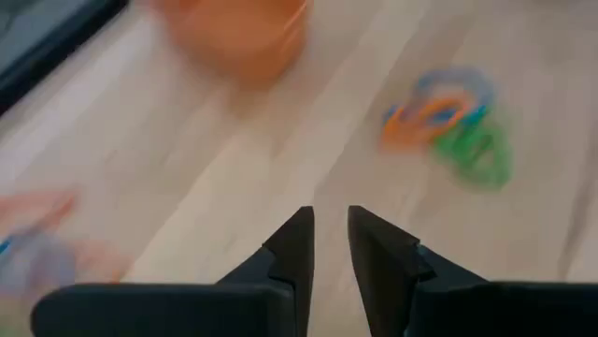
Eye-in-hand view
In this image, the depth of the point at 359,95 is roughly 29.4 cm.
The range from the camera to the point at 508,131 is 27.6 cm.
The camera sees the point at 431,115 at a depth of 28.3 cm.
Seen from the camera, the point at 346,49 lies at a depth of 31.8 cm.
In camera coordinates, the point at 521,168 has a depth of 26.1 cm.
Taking depth into account, the point at 359,95 and the point at 401,154 are 7.3 cm apart.
